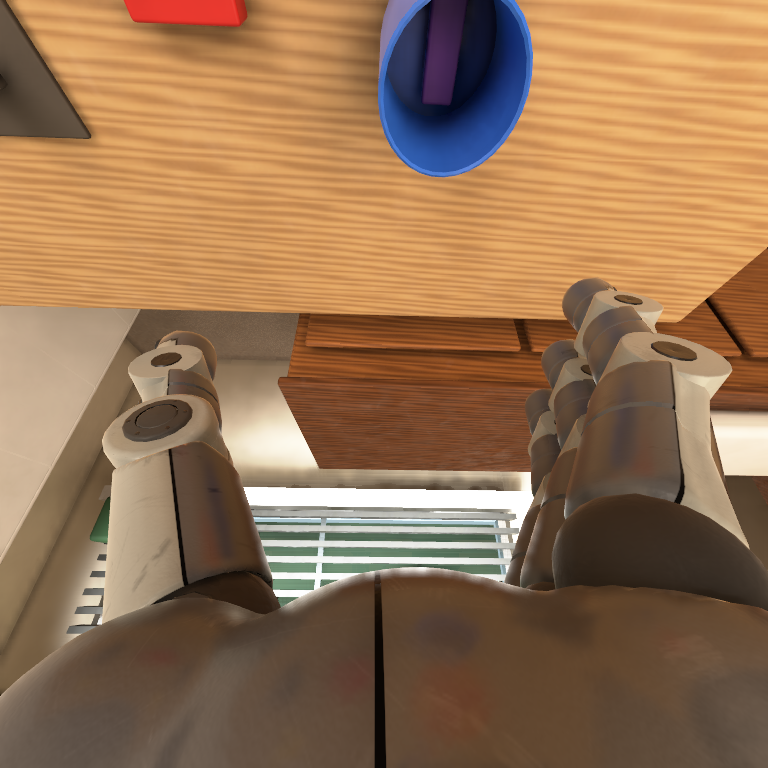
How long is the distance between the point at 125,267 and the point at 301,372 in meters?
0.32

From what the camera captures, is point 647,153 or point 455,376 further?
point 455,376

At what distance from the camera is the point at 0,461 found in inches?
33.33

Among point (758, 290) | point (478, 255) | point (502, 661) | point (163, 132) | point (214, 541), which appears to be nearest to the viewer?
point (502, 661)

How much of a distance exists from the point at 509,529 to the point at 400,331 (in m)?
1.19

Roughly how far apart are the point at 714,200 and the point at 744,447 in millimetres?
537

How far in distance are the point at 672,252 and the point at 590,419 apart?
600 mm

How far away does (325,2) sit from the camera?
27.5 cm

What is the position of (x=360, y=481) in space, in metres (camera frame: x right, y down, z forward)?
(-0.120, 0.497, 1.628)

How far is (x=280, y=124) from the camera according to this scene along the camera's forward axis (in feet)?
1.14

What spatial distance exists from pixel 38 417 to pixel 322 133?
3.858ft

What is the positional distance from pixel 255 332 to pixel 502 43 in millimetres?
1710

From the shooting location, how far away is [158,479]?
77 mm

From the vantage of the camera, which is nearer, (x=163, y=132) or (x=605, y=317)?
(x=605, y=317)

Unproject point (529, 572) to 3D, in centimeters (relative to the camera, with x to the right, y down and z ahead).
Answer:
(3.3, 4.3, 7.3)

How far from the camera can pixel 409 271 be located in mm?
514

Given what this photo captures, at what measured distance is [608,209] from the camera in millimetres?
426

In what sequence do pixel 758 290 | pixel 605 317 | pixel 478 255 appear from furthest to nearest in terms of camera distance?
pixel 758 290 → pixel 478 255 → pixel 605 317

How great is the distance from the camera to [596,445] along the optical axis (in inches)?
2.40

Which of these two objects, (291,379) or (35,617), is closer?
(291,379)

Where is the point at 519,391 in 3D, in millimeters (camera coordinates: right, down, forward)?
(248, 14, 585)

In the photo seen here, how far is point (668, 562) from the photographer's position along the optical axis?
0.04m

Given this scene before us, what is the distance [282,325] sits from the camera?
172.4 centimetres
